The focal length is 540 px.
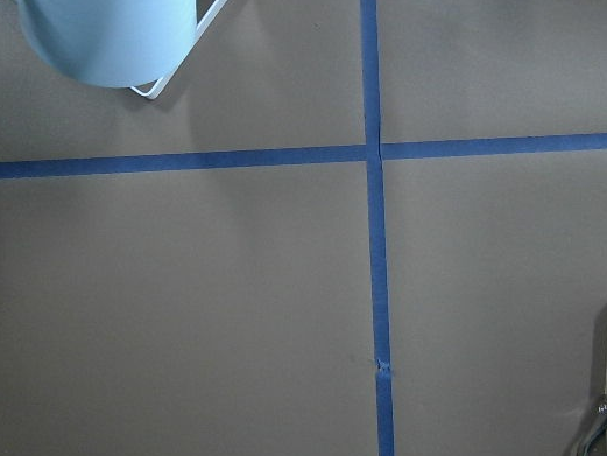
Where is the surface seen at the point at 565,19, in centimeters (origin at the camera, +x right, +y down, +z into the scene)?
(15.9, -12.7, 32.9)

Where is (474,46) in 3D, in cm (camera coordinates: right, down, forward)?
(10.4, -11.0, 32.7)

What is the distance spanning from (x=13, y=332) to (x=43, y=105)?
0.139m

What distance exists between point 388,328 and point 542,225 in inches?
4.51

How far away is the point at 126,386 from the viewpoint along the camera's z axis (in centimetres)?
33.4

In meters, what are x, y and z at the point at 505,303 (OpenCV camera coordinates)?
(0.125, 0.047, 0.342)

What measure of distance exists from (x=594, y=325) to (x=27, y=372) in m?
0.353

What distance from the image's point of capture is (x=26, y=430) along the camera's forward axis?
1.092 ft

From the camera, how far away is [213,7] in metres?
0.314

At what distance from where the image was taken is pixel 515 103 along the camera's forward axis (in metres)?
0.332

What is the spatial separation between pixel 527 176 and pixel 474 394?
140 millimetres

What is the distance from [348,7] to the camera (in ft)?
1.055

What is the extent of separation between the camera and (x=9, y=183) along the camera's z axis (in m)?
0.320

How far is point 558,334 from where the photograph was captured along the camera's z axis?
1.131 ft

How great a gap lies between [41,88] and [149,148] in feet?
0.238

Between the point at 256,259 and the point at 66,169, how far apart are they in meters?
0.126

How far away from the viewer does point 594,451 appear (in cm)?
35.1

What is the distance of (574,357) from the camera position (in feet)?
1.137
